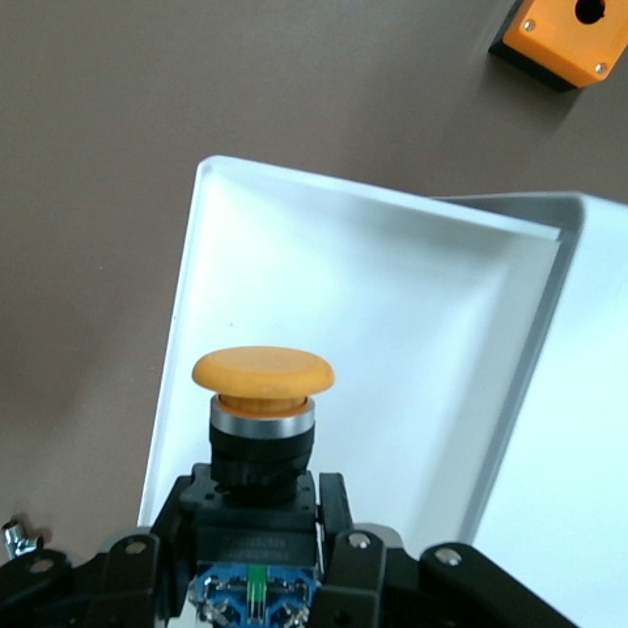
The z-distance from the camera to the yellow button at column 258, row 380 is 5 inches.
